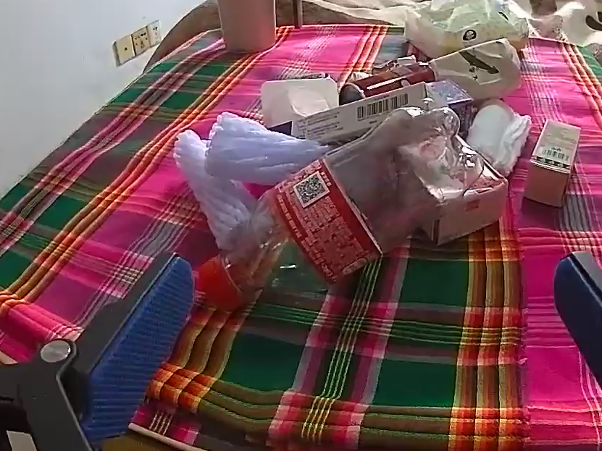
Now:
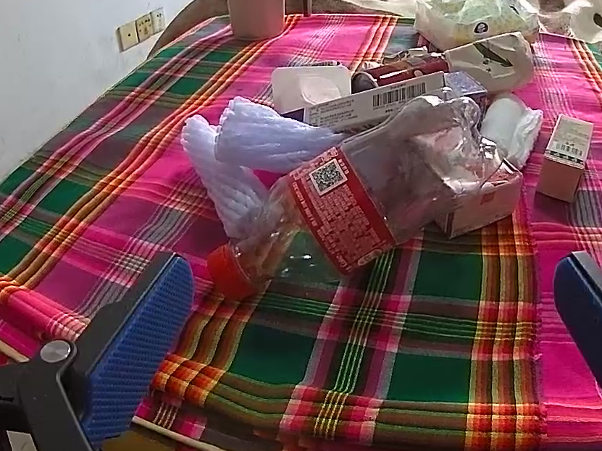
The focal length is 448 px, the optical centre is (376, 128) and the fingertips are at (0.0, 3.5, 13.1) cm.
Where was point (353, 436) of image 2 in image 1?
[340, 441]
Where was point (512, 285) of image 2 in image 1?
[498, 290]
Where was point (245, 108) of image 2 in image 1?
[233, 123]
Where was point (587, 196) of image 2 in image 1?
[575, 200]
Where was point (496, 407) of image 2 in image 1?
[480, 411]
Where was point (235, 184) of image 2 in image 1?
[225, 198]
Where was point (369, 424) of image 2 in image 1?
[354, 429]
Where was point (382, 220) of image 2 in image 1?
[363, 230]
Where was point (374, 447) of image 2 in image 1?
out of view
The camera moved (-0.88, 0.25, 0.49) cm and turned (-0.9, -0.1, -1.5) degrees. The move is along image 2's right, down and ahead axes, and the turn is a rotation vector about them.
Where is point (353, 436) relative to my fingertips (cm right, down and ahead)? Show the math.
Match in image 1: (340, 441)
Lens distortion: too large to triangulate
Depth by eye ~ 14.5 cm
Right of the camera ~ -0.9 cm
Down from the camera ~ 12.1 cm
From the fingertips = (right, down, depth) - fingertips = (-0.9, 12.1, 14.5) - (0.0, 3.5, 13.1) = (-0.9, 8.6, 1.4) cm
Between the fingers? no
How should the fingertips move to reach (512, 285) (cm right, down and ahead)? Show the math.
Match in image 1: (498, 290)
Lens distortion: too large to triangulate
Depth by eye ~ 22.7 cm
Right of the camera ~ 7.5 cm
Down from the camera ~ 8.6 cm
From the fingertips = (right, down, depth) - fingertips = (7.5, 8.6, 22.7) - (0.0, 3.5, 13.1) = (7.5, 5.1, 9.6) cm
Between the fingers? no
